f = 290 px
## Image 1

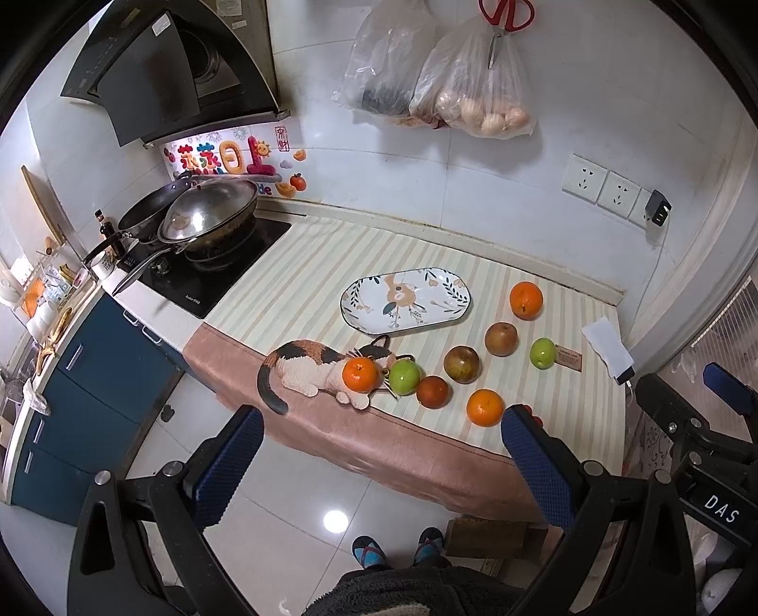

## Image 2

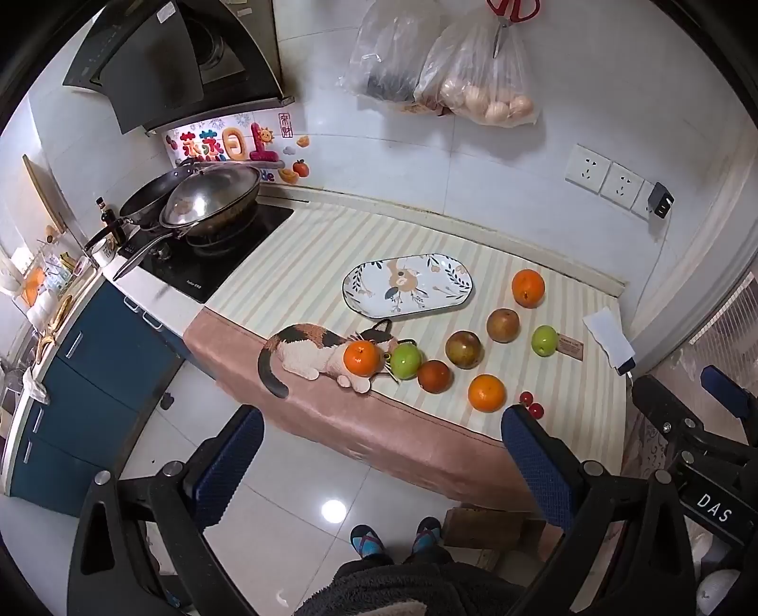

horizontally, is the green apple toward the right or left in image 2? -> Right.
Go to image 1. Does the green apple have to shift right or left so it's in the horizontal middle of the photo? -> Left.
